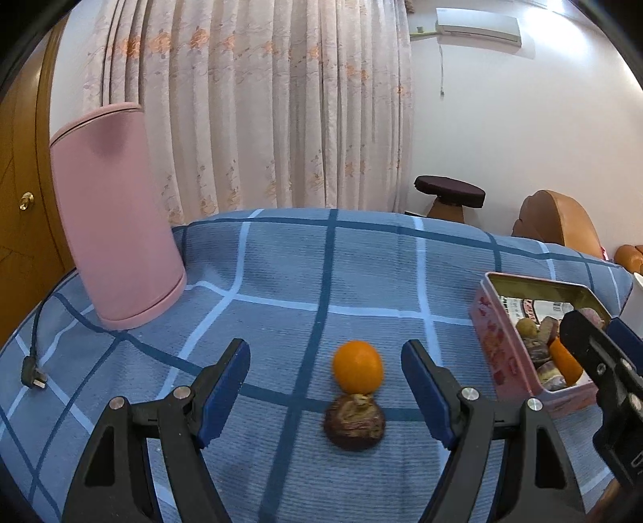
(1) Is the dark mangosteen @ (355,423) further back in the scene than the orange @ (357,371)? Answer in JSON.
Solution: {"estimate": false}
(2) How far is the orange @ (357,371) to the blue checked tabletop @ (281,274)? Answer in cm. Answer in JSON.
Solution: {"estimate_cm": 14.9}
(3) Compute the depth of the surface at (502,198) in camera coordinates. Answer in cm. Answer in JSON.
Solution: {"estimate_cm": 184.1}
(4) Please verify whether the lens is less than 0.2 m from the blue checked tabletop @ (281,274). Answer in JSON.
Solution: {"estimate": false}
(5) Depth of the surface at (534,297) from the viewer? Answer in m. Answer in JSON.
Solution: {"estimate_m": 0.219}
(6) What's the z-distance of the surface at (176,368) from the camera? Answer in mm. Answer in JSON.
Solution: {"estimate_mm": 169}
